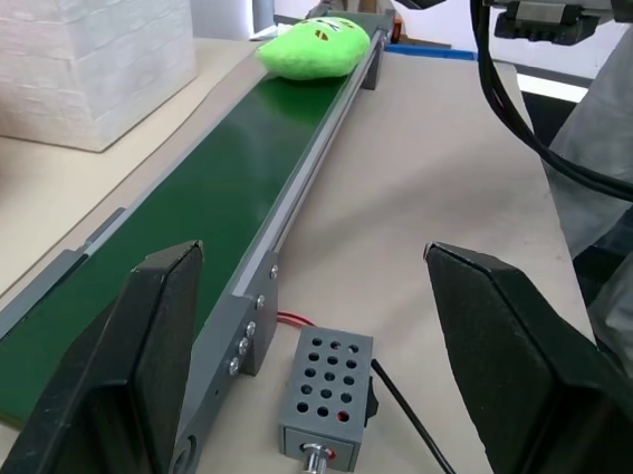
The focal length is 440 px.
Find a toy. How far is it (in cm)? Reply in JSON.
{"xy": [314, 47], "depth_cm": 40.4}
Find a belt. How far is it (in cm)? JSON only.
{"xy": [175, 204], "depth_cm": 26.9}
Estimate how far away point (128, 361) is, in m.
0.061
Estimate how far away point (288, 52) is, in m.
0.406
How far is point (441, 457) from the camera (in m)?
0.196
